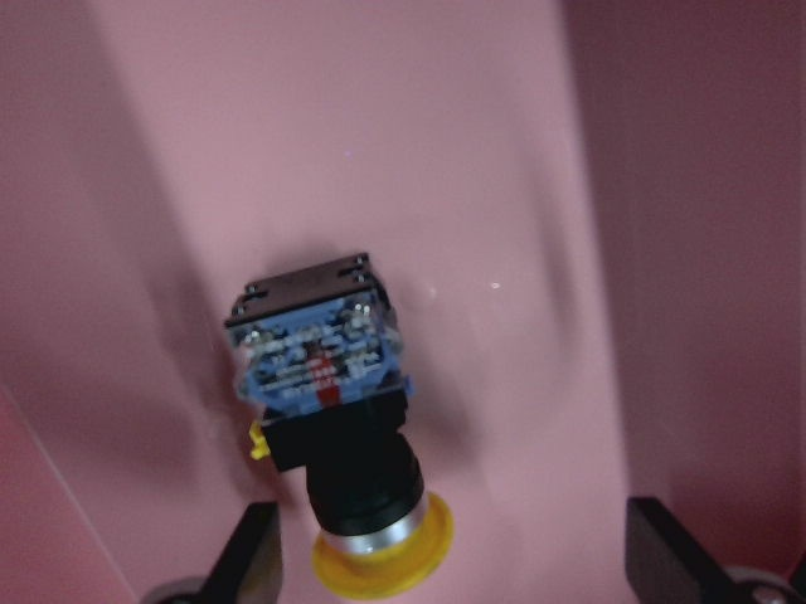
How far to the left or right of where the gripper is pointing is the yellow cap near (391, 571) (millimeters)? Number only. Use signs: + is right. -15
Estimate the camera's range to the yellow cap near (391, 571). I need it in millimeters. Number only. 142
